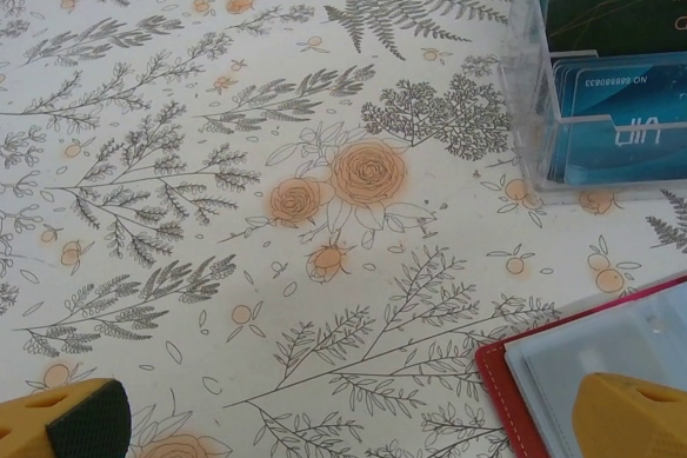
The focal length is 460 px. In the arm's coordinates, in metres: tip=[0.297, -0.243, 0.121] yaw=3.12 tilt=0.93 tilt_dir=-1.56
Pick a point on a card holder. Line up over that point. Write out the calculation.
Card holder: at (674, 346)
Going straight down, the gripper lands at: (364, 437)
Gap right in the image ~ 0.129 m
Gap up in the image ~ 0.031 m
Image right, in the arm's axes = (cos(yaw), sin(yaw)) = (cos(3.12), sin(3.12)) = (-1.000, 0.022)
Image up, in the arm's axes = (-sin(yaw), cos(yaw)) = (-0.022, -1.000)
Move = gap right * image right + gap up * image up = 0.129 * (-1.000, 0.022) + 0.031 * (-0.022, -1.000) = (-0.130, -0.028) m
Target = tip + move = (0.297, -0.243) + (-0.130, -0.028) = (0.167, -0.271) m
Length of the move = sqrt((-0.130)**2 + (-0.028)**2) = 0.133 m
Lined up before moving (within 0.02 m)? 0.133 >= 0.02, so no
